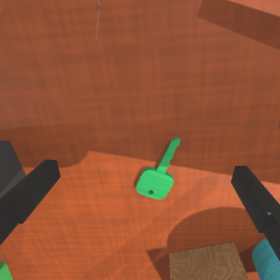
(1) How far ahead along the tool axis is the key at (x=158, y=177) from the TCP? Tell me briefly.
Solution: Roughly 5 mm ahead of the tips.
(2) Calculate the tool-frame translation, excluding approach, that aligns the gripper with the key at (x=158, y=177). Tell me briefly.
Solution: Correction is 8 mm to the right and 9 mm down.
